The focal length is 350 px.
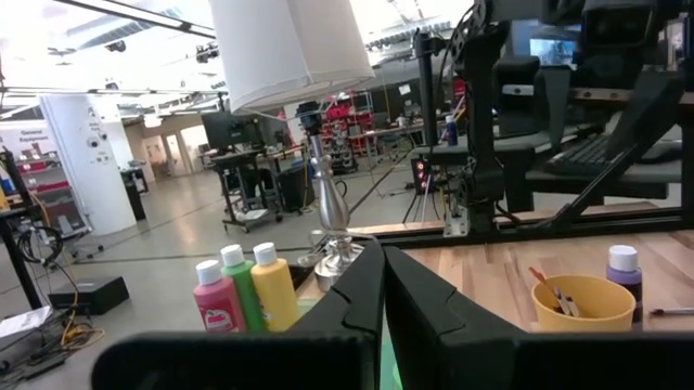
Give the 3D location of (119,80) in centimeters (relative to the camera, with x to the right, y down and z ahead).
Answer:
(-304.1, -155.4, 458.9)

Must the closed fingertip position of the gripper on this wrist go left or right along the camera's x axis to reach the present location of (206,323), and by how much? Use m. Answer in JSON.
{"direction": "left", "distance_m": 0.188}

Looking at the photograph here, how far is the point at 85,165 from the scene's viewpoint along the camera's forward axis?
162.03 inches

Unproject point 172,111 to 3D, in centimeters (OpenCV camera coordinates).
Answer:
(-250.0, -123.2, 492.4)

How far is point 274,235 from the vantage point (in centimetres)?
315.5

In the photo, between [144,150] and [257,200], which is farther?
[144,150]

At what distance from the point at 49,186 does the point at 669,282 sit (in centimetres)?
557.7

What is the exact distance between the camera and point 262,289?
1.507 feet

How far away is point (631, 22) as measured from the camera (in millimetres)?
282

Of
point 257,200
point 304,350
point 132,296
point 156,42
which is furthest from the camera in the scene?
point 156,42

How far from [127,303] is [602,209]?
2988 mm

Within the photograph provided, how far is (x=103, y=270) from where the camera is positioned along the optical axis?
328.2 cm

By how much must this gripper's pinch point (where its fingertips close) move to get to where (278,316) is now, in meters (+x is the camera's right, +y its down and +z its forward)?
(-0.107, 0.140, 0.360)

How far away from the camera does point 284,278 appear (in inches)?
18.44

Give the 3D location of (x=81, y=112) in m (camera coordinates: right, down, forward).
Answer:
(-3.156, -1.015, 4.085)

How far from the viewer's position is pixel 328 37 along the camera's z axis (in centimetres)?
46.5

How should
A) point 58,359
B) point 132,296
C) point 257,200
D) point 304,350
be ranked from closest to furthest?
point 304,350 < point 58,359 < point 132,296 < point 257,200

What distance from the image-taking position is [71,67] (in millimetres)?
4321

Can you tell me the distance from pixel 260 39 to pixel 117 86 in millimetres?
5285

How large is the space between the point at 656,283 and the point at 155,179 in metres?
5.899

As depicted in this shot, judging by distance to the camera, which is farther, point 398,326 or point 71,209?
point 71,209

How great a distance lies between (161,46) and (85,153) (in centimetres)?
165.9

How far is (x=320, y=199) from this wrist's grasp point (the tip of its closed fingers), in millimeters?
557

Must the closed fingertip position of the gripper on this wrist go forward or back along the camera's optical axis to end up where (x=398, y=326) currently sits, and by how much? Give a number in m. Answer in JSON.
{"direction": "back", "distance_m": 0.027}

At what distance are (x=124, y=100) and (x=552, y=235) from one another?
18.395 feet

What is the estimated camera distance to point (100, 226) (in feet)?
13.988

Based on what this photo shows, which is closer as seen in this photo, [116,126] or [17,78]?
[17,78]
